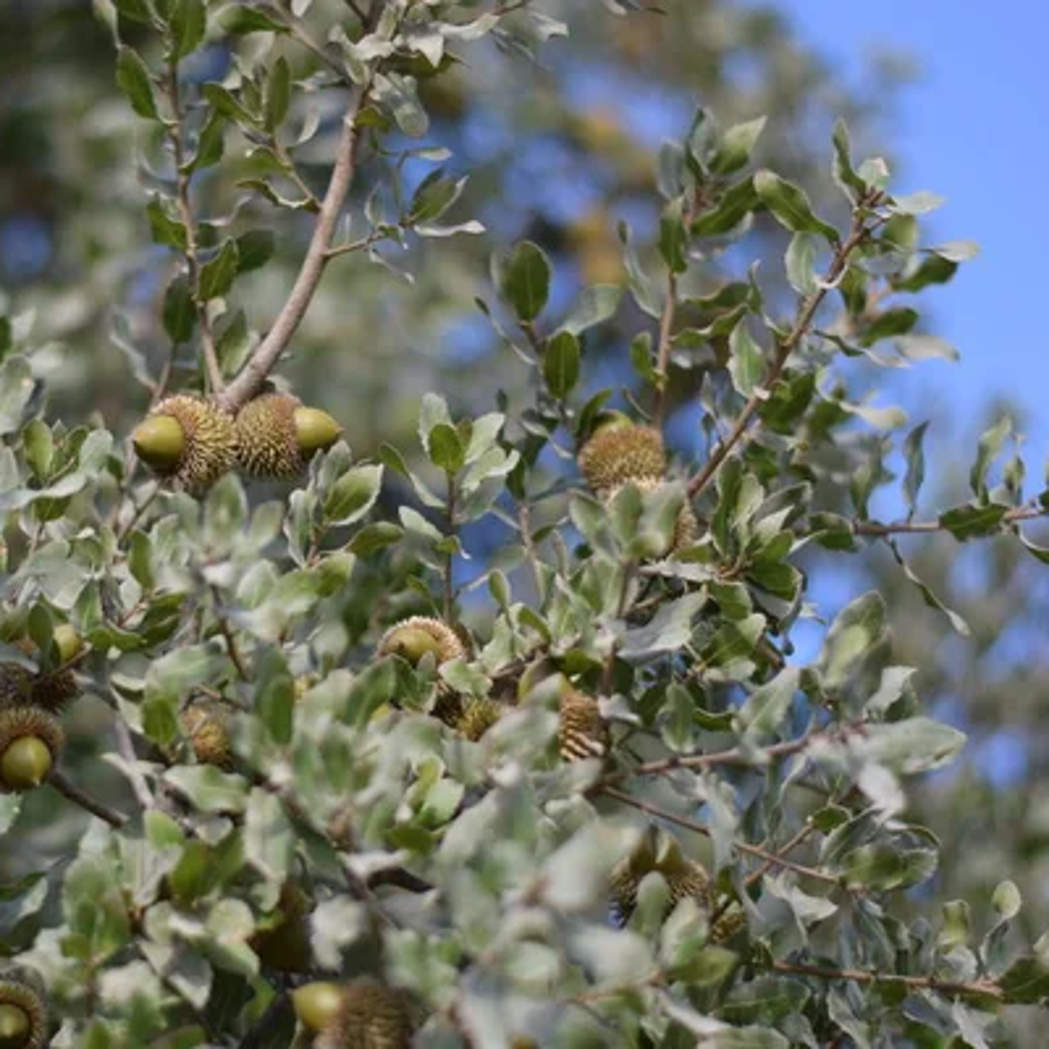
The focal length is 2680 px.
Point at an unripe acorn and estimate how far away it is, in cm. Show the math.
Position in the image: (187, 441)
Edges: (142, 420), (232, 462)
Apparent size = √((232 − 142)² + (462 − 420)²) = 99 px
Real size ≈ 2.9 cm
Depth = focal length × real size / apparent size = 2680 × 2.9 / 99 = 78.5 cm
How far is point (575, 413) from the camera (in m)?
0.851
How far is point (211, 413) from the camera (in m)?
0.787
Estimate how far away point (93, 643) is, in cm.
73.4
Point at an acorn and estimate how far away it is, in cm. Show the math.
Position in the image: (281, 436)
Edges: (237, 444), (339, 426)
Apparent size = √((339 − 237)² + (444 − 426)²) = 104 px
Real size ≈ 3.1 cm
Depth = focal length × real size / apparent size = 2680 × 3.1 / 104 = 79.9 cm
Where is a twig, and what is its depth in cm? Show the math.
Position in the image: (305, 268)
Edges: (232, 413), (368, 77)
Apparent size = √((368 − 232)² + (413 − 77)²) = 362 px
Real size ≈ 10.8 cm
Depth = focal length × real size / apparent size = 2680 × 10.8 / 362 = 80.0 cm
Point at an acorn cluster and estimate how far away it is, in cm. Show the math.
Position in the image: (232, 439)
Edges: (132, 444), (342, 431)
Apparent size = √((342 − 132)² + (444 − 431)²) = 210 px
Real size ≈ 6.2 cm
Depth = focal length × real size / apparent size = 2680 × 6.2 / 210 = 79.1 cm
